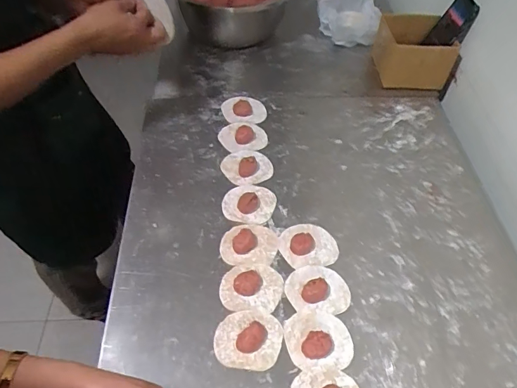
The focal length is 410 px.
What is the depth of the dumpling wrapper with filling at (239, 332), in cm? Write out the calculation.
Edge pixels: (213, 340), (282, 340)
Physical size ~ 9.0 cm
Apparent size = 282 - 213 = 69 px
Distance = focal length * physical size / apparent size = 410 * 9.0 / 69 = 53.5 cm
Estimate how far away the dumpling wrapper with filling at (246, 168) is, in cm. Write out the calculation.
Edge pixels: (220, 169), (272, 166)
Physical size ~ 9.4 cm
Apparent size = sqrt((272 - 220)**2 + (169 - 166)**2) = 52 px
Distance = focal length * physical size / apparent size = 410 * 9.4 / 52 = 74.1 cm
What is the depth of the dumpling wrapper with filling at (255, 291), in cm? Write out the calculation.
Edge pixels: (219, 288), (284, 288)
Physical size ~ 9.2 cm
Apparent size = 284 - 219 = 65 px
Distance = focal length * physical size / apparent size = 410 * 9.2 / 65 = 58.0 cm
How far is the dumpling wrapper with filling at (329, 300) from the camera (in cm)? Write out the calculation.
Edge pixels: (284, 290), (350, 290)
Physical size ~ 9.3 cm
Apparent size = 350 - 284 = 66 px
Distance = focal length * physical size / apparent size = 410 * 9.3 / 66 = 57.8 cm
